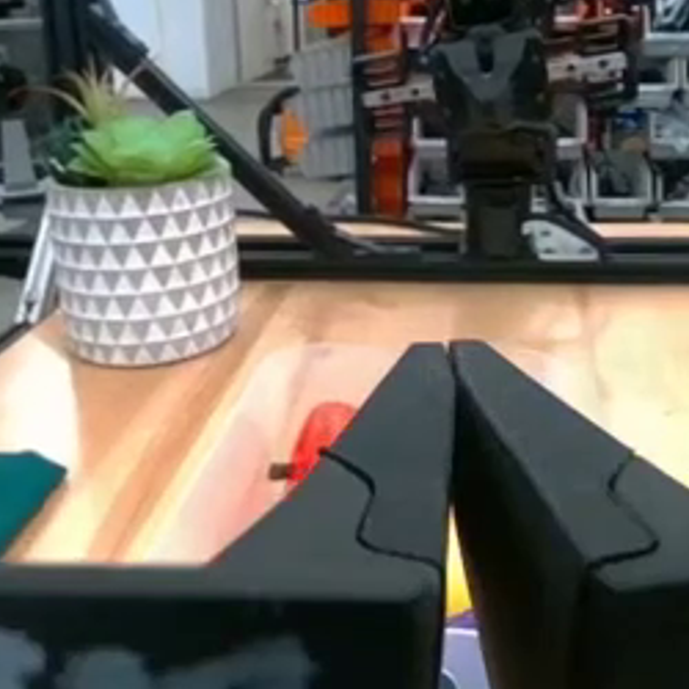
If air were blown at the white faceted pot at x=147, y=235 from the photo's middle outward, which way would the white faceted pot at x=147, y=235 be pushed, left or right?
left
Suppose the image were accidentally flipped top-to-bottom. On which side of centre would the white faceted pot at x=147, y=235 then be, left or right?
left
